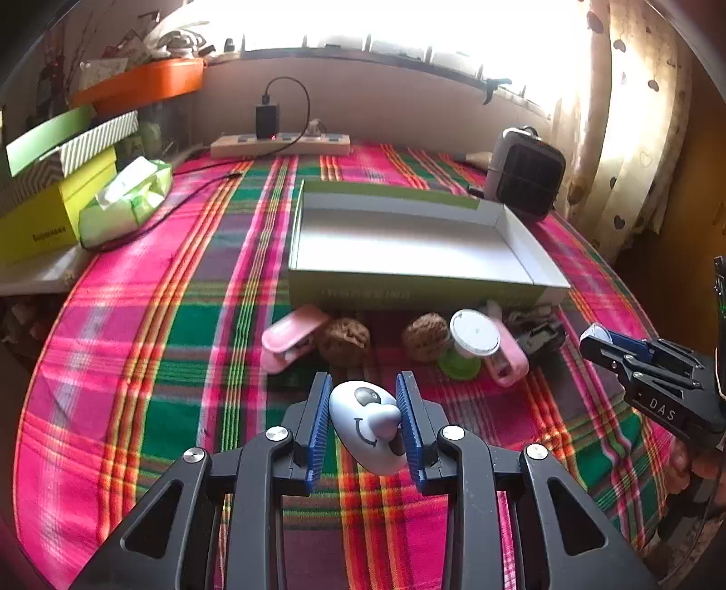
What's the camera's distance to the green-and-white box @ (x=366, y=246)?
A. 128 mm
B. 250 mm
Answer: B.
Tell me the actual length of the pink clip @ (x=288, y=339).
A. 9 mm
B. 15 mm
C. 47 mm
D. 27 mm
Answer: C.
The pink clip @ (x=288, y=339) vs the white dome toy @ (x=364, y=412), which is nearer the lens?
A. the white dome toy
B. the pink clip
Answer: A.
